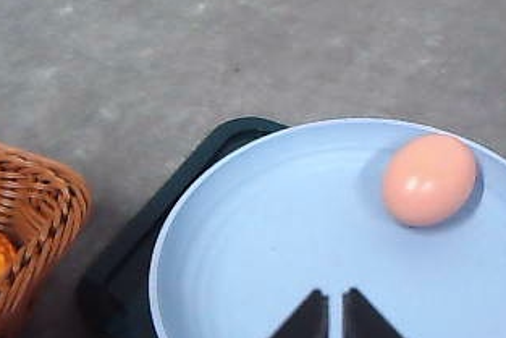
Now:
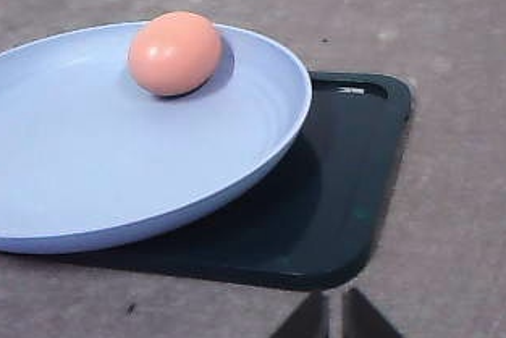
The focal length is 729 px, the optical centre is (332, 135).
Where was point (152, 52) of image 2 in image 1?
[412, 183]
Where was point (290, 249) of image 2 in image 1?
out of view
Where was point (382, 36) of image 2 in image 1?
out of view
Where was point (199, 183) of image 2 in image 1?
out of view
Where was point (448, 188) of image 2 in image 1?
out of view
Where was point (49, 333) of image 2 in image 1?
out of view
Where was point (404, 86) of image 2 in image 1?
out of view
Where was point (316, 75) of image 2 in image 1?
out of view
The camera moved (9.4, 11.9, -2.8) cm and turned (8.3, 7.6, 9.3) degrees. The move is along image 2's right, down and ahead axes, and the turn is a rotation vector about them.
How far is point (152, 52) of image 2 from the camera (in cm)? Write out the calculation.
Same point in image 1: (412, 183)
Lens distortion: small
Corrected for the turn = (412, 183) rotated by (-8.3, -7.6, -9.3) degrees = (331, 284)
Parallax in y = 284 − 52 = 232 px
Pixels from centre = 284 − 135 = 149 px
Depth = (focal length × move down − pixels from centre × move ahead) / parallax = (729 × 11.9 − 149 × (-2.8)) / 232 = (8675.1 − (-417.2)) / 232 = 9092.3 / 232 = 39.2 cm
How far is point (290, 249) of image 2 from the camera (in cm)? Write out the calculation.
Same point in image 1: out of view, so can't triangulate
Depth by eye ≈ 30.3 cm
